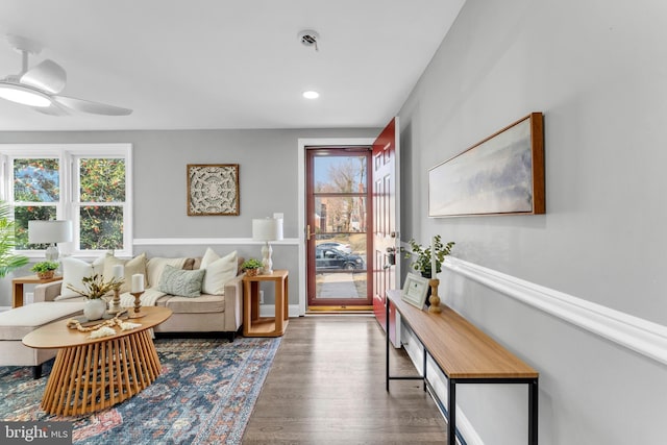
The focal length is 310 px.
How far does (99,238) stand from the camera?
406 cm

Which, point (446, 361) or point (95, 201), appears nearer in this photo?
point (446, 361)

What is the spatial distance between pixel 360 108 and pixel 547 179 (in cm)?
247

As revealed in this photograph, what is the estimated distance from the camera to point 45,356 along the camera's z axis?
8.03 feet

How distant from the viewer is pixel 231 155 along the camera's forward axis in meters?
3.96

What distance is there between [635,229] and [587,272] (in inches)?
7.5

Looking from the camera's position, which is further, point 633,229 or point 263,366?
point 263,366

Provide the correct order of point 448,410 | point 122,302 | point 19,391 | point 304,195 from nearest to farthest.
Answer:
point 448,410 → point 19,391 → point 122,302 → point 304,195

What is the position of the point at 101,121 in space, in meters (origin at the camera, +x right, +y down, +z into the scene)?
(-2.70, -1.18, 3.63)

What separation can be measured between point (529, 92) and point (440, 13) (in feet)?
3.06

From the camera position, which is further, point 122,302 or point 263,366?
point 122,302

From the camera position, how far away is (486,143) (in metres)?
1.38

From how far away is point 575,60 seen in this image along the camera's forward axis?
0.91 m

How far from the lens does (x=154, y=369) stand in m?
2.39

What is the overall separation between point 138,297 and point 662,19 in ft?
10.0

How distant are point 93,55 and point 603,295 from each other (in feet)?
10.1

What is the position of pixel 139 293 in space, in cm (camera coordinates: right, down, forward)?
(-151, 55, 243)

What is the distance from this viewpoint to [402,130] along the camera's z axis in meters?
3.16

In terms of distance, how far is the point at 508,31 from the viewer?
4.11 ft

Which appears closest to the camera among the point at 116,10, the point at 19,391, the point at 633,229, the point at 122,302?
the point at 633,229

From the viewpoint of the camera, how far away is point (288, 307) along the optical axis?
3.86 metres

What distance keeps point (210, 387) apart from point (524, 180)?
241 centimetres

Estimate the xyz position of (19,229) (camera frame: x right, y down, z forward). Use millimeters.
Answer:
(-4032, 94, 4000)
